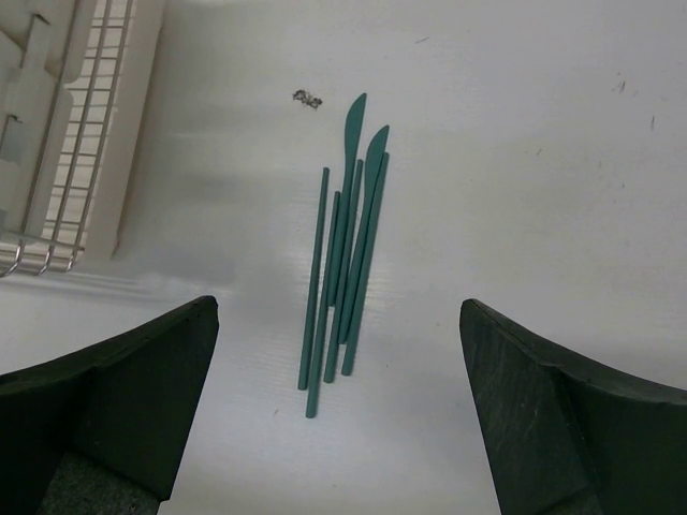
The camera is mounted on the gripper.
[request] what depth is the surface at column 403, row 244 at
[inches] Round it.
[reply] 14 inches
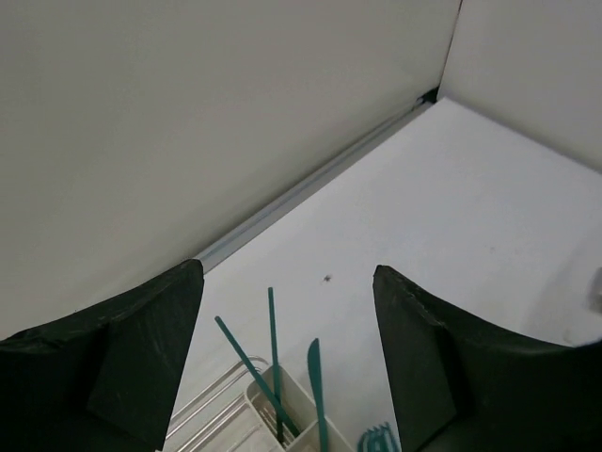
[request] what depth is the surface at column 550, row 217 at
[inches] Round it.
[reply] 25 inches
